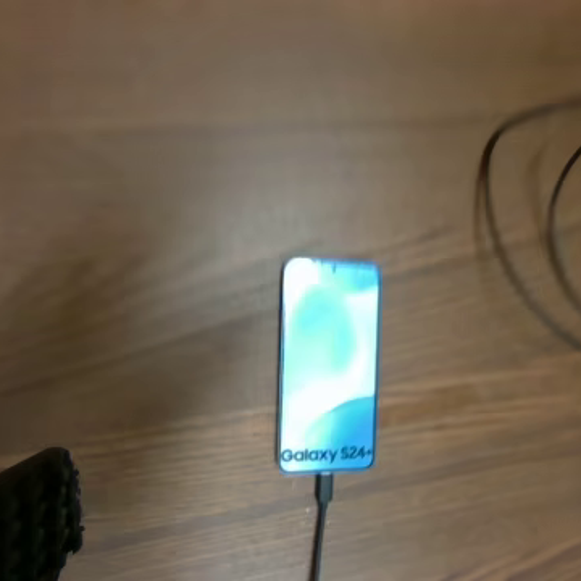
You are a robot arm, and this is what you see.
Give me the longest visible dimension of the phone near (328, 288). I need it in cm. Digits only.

16

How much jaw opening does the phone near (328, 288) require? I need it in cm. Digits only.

7

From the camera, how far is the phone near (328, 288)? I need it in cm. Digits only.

40

